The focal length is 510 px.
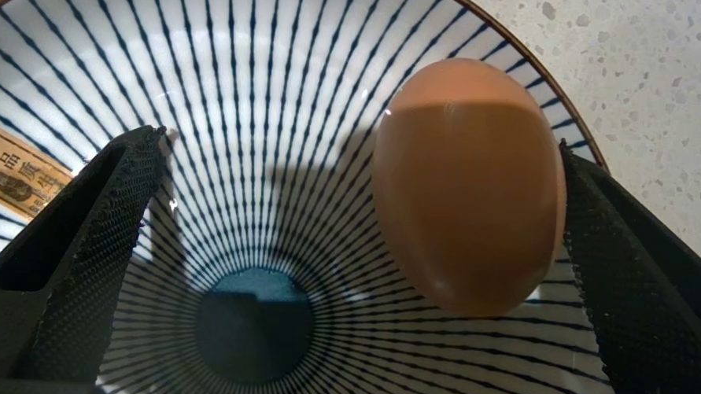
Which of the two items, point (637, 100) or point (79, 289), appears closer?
point (79, 289)

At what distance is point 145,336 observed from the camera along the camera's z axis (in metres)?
0.125

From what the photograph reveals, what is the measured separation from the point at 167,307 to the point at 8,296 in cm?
5.8

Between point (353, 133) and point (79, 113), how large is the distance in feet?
0.223

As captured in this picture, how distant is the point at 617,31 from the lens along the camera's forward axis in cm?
16.8

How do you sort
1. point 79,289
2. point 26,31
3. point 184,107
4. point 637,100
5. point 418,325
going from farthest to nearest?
point 637,100 → point 418,325 → point 184,107 → point 26,31 → point 79,289

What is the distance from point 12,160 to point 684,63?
20.2 centimetres

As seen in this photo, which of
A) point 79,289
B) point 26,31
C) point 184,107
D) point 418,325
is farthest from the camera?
point 418,325

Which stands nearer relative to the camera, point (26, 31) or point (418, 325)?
point (26, 31)

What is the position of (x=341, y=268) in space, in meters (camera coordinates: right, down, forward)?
(-0.003, 0.019, 0.138)

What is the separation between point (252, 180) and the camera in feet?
0.429

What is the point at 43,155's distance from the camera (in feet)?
0.374

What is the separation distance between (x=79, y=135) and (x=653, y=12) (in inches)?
7.01

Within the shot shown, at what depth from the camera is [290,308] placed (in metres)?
0.135

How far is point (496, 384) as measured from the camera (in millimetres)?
141

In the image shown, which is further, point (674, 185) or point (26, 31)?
point (674, 185)

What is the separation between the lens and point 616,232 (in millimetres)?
99

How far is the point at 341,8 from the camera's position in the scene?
119 mm

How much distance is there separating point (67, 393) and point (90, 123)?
0.249 ft

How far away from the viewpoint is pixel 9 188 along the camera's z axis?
0.112m

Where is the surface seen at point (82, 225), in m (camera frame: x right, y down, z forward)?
(-0.045, 0.005, 0.082)

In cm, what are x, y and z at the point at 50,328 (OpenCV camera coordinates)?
(-4.3, 1.9, 7.0)

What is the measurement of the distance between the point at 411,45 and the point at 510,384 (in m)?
0.093
